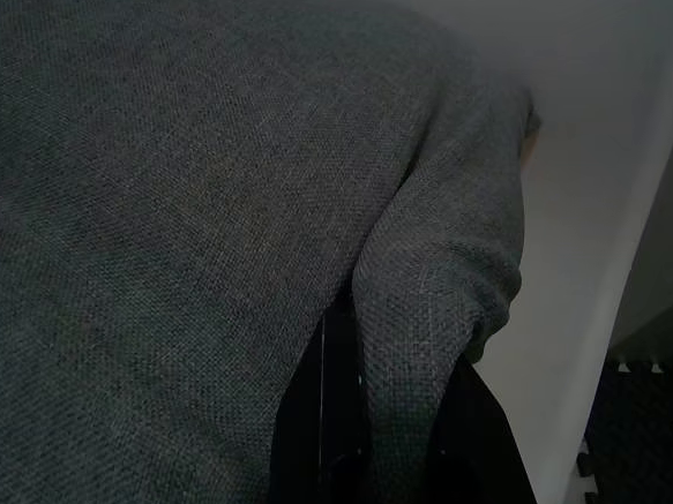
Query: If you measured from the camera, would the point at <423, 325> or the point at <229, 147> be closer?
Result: The point at <423, 325>
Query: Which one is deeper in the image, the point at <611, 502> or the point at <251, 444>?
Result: The point at <611, 502>
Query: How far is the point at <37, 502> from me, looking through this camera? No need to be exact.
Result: 0.07 meters
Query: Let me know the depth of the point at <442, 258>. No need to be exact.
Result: 0.09 meters
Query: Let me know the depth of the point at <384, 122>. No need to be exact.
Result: 0.12 meters
